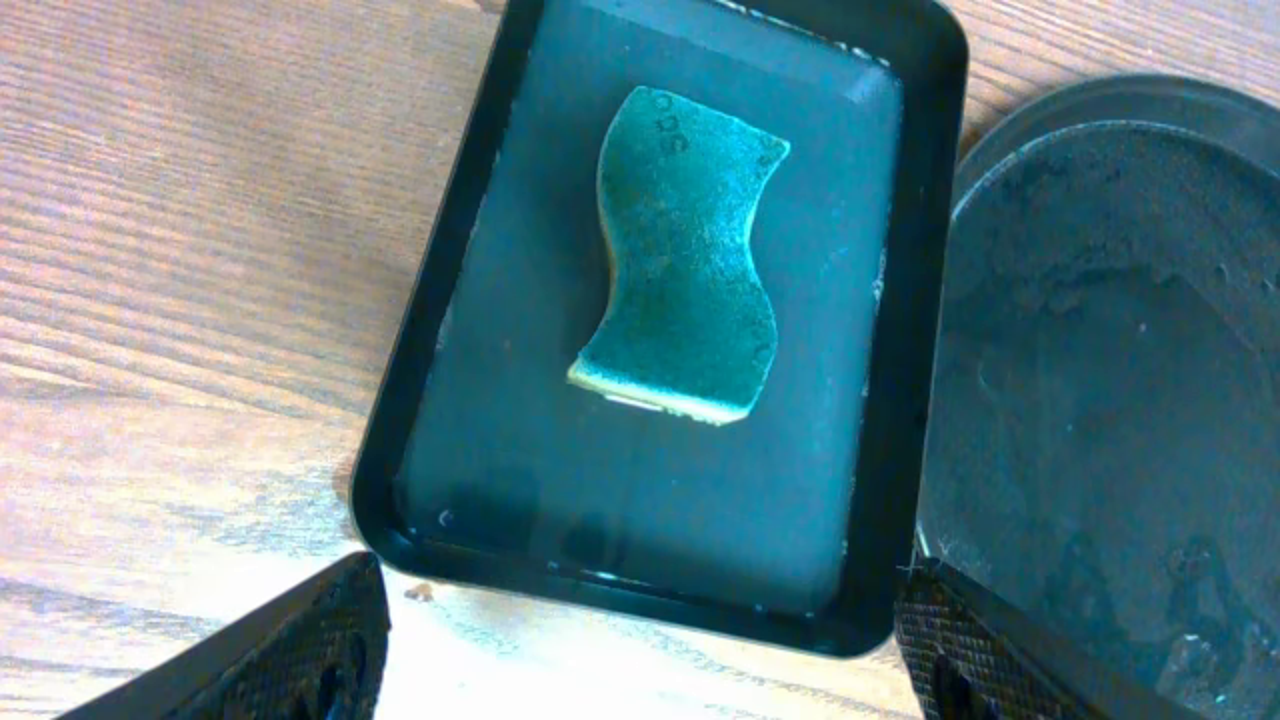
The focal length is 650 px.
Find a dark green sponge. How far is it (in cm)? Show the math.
Position in the image: (677, 353)
Edge pixels: (665, 408), (708, 109)
Size in the image = sqrt((708 - 665)^2 + (408 - 109)^2) = 302 px
Real size: about 11.5 cm
Distance from the camera = focal length * real size / size in the image = 650 * 11.5 / 302 = 24.8 cm
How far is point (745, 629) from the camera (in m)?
0.234
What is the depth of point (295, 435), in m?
0.224
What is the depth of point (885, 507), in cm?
24.3
